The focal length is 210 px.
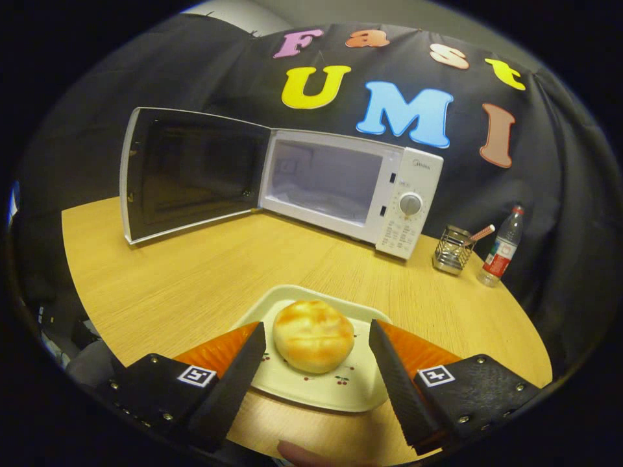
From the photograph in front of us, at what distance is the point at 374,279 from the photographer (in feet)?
1.095

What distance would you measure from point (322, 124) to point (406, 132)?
1.089 feet

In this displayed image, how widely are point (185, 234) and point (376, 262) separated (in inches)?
15.63

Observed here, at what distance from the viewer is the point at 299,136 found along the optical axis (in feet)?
1.432

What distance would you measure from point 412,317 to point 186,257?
346mm

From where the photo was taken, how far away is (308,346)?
0.134 metres

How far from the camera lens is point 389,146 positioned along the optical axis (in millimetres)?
360

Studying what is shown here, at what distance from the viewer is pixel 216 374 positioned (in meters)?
0.064

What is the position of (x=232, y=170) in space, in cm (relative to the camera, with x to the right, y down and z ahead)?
(-18.0, -16.4, 44.2)

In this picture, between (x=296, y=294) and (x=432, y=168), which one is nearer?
(x=296, y=294)

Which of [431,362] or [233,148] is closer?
[431,362]

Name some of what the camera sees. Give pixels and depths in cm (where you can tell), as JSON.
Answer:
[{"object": "table", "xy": [172, 273], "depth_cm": 24.2}, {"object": "wire holder", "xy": [454, 250]}, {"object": "bun", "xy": [314, 334], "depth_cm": 14.3}, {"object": "microwave", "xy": [347, 188], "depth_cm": 45.9}, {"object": "small plate", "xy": [347, 386], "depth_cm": 13.1}, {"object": "bottle", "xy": [501, 250], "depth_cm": 34.3}]

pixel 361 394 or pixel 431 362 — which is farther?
pixel 361 394

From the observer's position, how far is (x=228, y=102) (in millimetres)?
880

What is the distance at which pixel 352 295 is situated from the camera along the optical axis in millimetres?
276

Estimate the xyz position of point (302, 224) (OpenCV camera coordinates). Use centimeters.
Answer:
(-2.3, -2.9, 56.2)

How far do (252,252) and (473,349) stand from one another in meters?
0.387

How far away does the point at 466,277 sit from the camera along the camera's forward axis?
0.392 m
